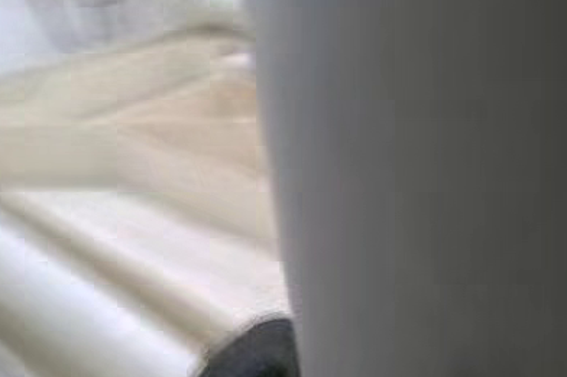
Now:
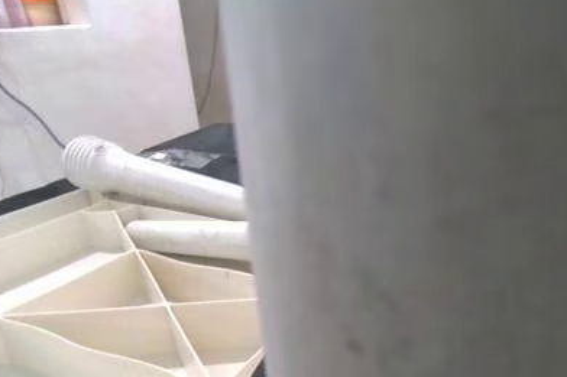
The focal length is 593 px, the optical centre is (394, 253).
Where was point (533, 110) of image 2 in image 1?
out of view
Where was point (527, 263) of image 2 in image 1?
out of view
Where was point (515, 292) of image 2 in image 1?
out of view
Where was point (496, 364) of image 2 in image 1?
out of view
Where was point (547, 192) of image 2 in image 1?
out of view
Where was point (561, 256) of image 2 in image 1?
out of view
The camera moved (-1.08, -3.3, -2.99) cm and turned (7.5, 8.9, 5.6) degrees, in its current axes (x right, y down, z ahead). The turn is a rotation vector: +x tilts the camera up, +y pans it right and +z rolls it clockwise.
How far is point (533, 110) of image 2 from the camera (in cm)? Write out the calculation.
Same point in image 1: out of view, so can't triangulate
Estimated depth ≈ 3.8 cm
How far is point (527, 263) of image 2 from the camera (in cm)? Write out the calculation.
Same point in image 1: out of view, so can't triangulate
Estimated depth ≈ 4.1 cm
